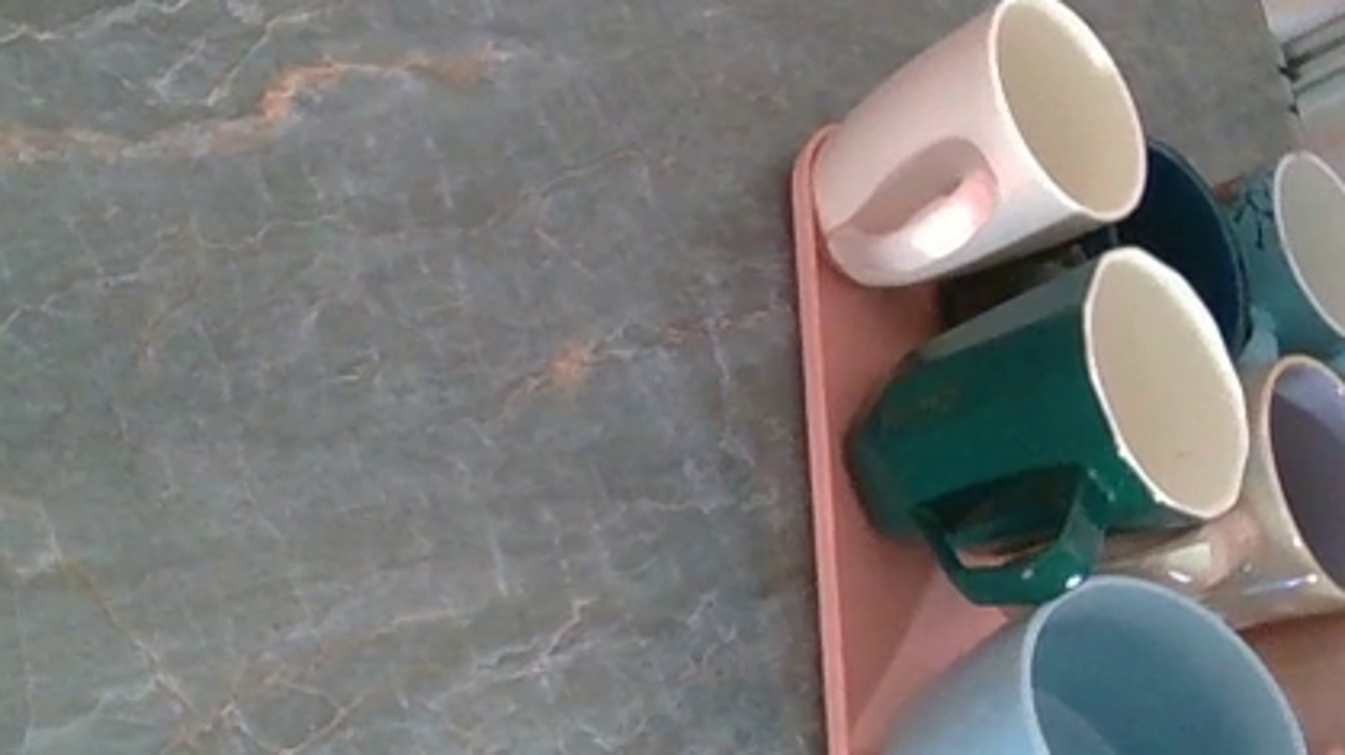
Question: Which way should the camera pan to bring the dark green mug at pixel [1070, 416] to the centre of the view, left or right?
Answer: Right.

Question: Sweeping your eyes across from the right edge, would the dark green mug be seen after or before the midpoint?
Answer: Before.

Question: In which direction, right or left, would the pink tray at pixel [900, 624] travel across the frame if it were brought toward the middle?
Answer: Left.

